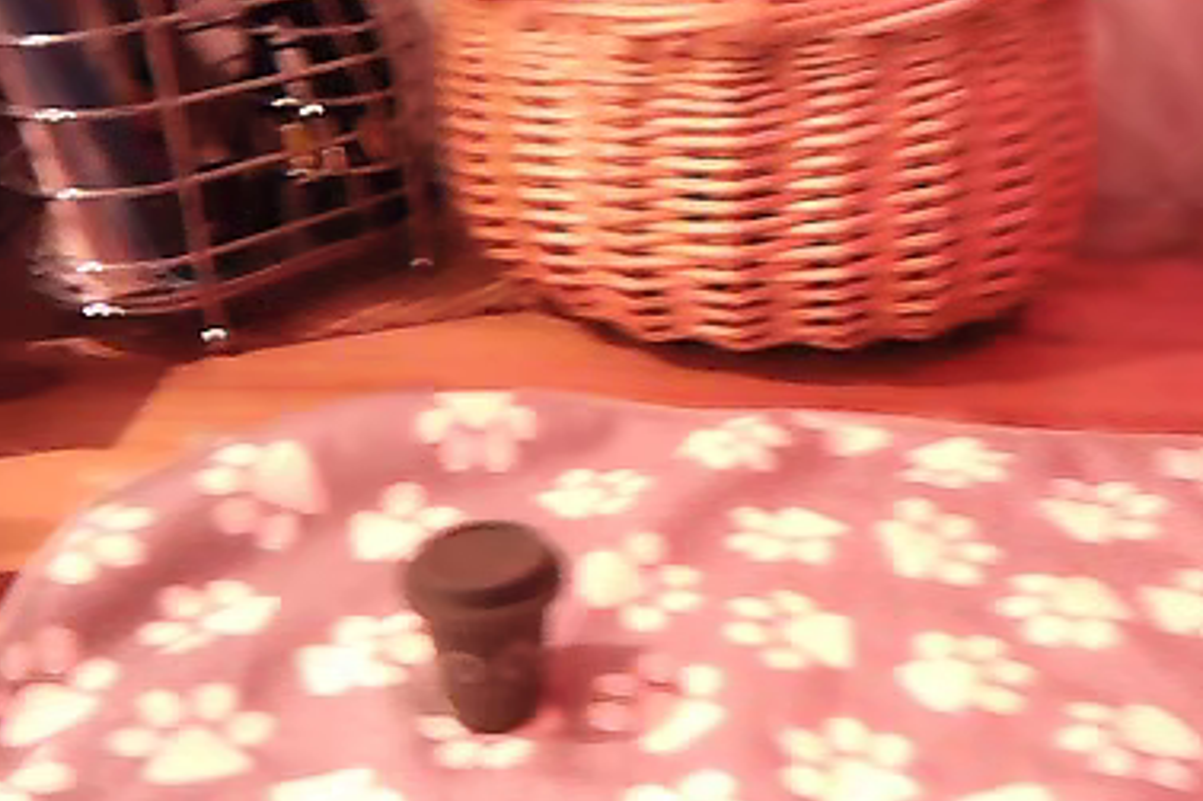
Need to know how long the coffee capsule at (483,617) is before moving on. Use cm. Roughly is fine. Looks like 5 cm.
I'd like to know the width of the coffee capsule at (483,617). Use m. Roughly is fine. About 0.03 m across.
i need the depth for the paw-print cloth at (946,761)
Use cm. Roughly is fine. 32 cm or so.
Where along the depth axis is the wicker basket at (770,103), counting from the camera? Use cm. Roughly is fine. I'd say 42 cm.
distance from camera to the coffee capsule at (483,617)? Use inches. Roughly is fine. It's roughly 12 in from the lens.
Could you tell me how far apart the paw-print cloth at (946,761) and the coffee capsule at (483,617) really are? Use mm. Around 107 mm, point to point.
